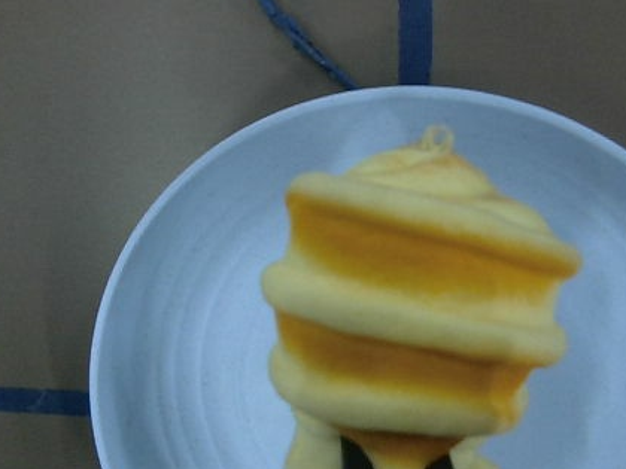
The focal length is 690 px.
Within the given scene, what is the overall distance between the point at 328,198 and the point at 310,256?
1.2 centimetres

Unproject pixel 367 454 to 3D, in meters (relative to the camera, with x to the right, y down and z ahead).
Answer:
(0.011, 0.045, 0.142)

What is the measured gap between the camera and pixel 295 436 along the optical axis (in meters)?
0.154

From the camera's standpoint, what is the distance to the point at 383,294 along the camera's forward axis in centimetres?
13.1

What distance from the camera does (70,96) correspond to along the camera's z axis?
0.231 meters

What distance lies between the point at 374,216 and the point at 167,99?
0.117 metres

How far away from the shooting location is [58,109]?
0.233m

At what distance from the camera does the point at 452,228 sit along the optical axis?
129 millimetres

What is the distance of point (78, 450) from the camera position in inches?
10.32

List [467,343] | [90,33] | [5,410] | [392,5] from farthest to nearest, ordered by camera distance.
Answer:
1. [5,410]
2. [90,33]
3. [392,5]
4. [467,343]

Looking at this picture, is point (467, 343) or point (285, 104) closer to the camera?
point (467, 343)

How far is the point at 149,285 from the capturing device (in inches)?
8.58

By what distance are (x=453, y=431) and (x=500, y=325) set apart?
0.073ft

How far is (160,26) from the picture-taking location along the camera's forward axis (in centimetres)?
21.9

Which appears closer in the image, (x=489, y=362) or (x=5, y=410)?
(x=489, y=362)

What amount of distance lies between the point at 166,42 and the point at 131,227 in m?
0.063

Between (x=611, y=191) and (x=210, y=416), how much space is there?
0.148 metres

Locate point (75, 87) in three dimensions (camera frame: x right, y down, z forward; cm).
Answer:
(-7.8, -4.9, 23.0)

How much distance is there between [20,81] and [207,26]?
2.72 inches

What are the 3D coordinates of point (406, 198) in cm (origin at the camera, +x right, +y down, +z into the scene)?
(1.8, -0.7, 13.2)

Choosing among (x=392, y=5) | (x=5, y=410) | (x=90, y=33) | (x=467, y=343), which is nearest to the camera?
(x=467, y=343)

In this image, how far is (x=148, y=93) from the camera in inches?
8.87

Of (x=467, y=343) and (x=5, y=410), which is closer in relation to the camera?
(x=467, y=343)
